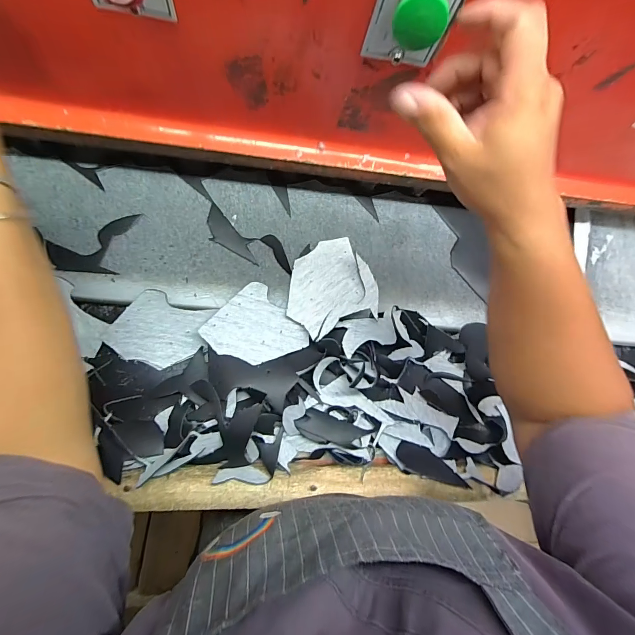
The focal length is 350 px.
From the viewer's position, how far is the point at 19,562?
0.187 m

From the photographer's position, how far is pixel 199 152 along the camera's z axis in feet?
1.331

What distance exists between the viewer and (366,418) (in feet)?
1.488

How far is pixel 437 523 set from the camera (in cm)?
24.7

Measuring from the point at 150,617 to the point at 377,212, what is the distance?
1.553 ft

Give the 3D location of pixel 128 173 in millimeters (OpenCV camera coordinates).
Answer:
(-243, -184, 444)

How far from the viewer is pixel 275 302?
44.7 centimetres

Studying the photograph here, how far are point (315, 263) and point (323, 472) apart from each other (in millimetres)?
261

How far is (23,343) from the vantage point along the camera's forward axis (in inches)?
9.31

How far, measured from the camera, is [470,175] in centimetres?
22.7

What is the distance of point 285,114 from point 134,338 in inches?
12.42

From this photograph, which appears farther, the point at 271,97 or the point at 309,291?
the point at 309,291

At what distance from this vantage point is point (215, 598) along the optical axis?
20.5 cm

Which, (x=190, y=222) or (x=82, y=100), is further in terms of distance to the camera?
(x=190, y=222)

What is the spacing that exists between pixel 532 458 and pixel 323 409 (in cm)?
23.2

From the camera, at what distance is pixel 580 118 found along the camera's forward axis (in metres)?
0.602

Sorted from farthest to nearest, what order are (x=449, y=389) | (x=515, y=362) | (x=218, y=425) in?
(x=449, y=389), (x=218, y=425), (x=515, y=362)

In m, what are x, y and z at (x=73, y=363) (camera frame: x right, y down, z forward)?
(-0.196, 0.037, 0.279)

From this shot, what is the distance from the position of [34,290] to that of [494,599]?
1.170 feet

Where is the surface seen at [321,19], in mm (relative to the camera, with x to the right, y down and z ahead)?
(3, -235, 274)

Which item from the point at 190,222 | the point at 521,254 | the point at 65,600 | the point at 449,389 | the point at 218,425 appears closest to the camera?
the point at 65,600

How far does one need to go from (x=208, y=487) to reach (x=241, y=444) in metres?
0.056

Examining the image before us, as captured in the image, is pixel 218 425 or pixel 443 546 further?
pixel 218 425
